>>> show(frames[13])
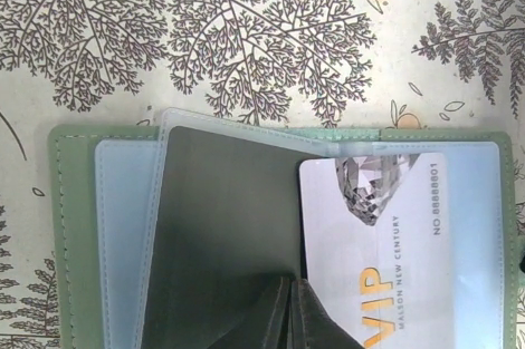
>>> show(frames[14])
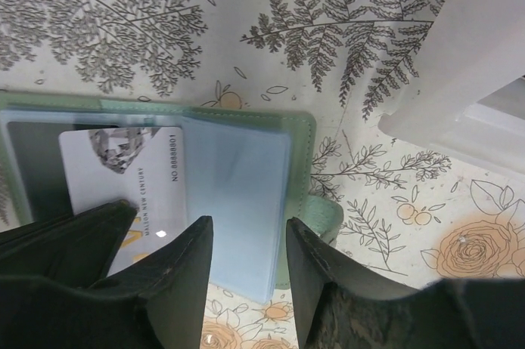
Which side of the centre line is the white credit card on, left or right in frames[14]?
Left

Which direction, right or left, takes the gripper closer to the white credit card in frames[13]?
Right

